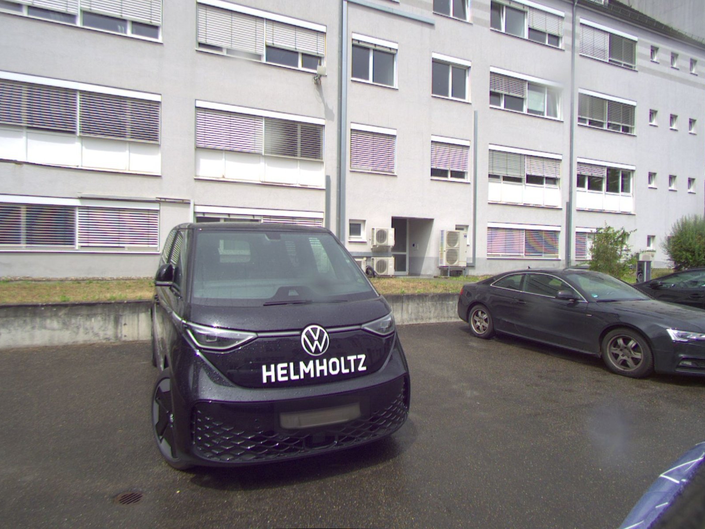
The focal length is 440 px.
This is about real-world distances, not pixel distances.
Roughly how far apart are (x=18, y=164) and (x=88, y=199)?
5.94 feet

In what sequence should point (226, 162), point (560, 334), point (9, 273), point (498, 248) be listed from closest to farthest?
point (560, 334), point (9, 273), point (226, 162), point (498, 248)

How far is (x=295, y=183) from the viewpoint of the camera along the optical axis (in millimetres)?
14488

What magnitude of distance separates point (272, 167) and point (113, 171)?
4.71m

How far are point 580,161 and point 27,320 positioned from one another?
21589 mm

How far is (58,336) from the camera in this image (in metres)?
6.79

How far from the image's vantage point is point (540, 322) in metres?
7.42

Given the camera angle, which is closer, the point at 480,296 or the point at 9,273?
the point at 480,296

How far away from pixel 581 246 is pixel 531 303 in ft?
49.6

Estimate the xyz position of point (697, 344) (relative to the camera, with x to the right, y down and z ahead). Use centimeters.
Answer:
(420, 94, 567)

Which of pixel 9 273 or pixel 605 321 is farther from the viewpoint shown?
pixel 9 273

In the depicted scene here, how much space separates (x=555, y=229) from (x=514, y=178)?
3923mm

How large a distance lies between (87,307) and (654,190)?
2547 cm

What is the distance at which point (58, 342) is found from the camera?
679 centimetres

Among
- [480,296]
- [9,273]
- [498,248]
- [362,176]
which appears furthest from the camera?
[498,248]

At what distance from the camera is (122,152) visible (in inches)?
477

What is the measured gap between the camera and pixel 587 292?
6.91m

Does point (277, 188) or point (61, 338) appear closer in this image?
point (61, 338)

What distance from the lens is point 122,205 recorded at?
12014mm

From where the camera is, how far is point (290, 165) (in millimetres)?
14404

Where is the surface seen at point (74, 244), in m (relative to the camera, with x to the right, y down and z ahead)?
(-7.67, -0.54, 11.55)

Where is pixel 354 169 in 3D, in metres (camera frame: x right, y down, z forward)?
(0.05, -3.20, 15.27)

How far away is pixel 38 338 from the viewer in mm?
6676
